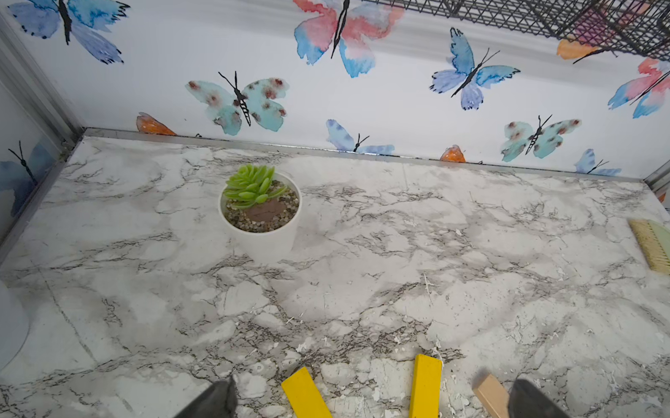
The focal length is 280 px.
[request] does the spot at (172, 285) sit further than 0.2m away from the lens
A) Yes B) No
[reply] A
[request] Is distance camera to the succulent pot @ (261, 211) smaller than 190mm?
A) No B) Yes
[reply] A
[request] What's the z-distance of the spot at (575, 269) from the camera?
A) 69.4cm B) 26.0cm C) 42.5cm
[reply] C
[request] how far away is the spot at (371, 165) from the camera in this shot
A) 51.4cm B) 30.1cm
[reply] A
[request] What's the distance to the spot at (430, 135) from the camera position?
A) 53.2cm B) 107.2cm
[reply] A
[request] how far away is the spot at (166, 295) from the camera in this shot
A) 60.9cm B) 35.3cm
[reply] B
